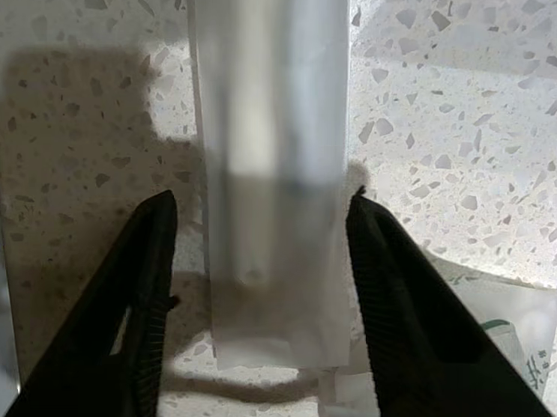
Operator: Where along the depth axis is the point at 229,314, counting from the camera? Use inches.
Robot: 5.9
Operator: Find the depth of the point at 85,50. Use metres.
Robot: 0.113
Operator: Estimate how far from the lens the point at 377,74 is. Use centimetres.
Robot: 12.7
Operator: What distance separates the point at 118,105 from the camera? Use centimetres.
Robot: 11.9
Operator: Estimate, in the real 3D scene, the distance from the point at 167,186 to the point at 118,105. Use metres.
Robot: 0.024
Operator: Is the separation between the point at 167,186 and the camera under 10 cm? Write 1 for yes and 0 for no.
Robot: 0
